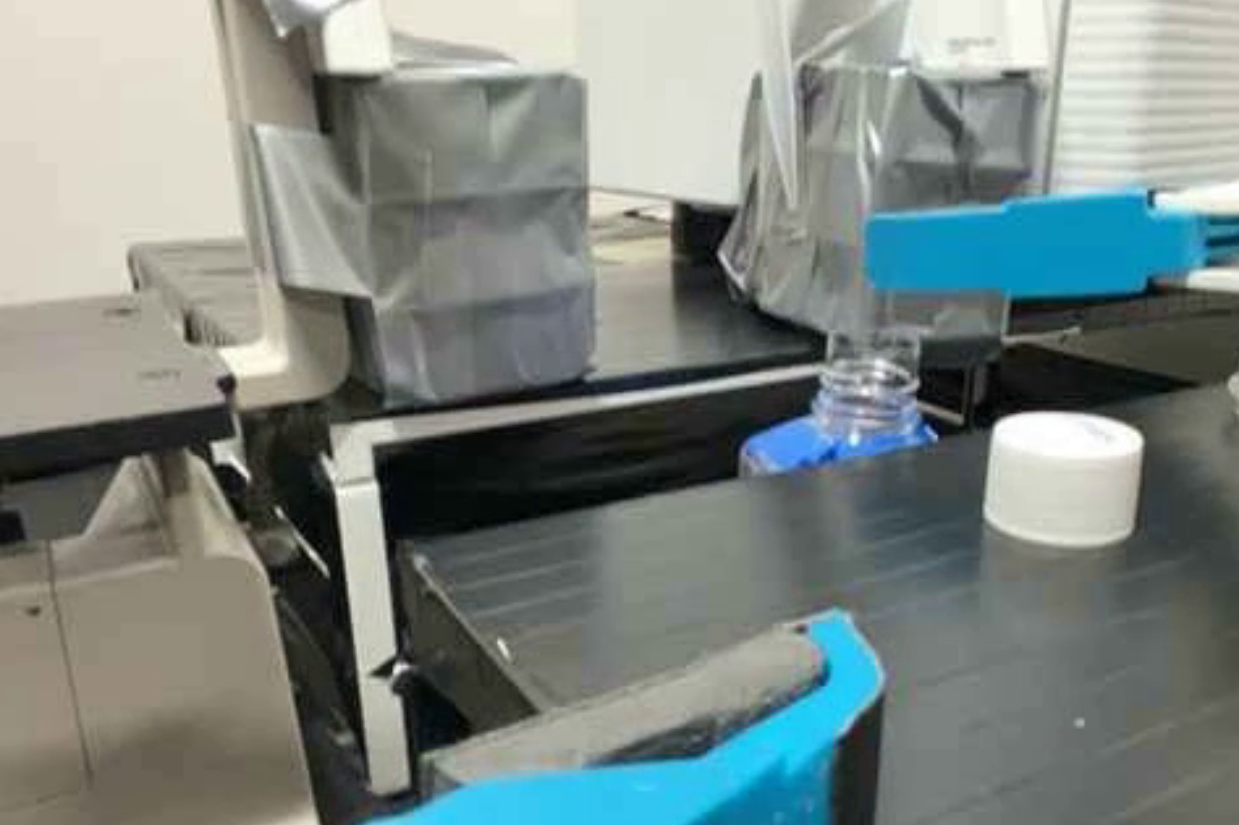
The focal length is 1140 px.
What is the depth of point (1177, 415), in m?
0.40
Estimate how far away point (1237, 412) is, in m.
0.41
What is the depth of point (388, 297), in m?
0.38
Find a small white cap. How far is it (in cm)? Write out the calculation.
Location: (1064, 472)
Opposite edges: (987, 471), (1138, 488)
Apparent size = √((1138 − 987)² + (488 − 471)²) = 152 px
Actual size ≈ 3.7 cm
Depth = focal length × actual size ÷ apparent size = 1140 × 3.7 ÷ 152 = 27.8 cm
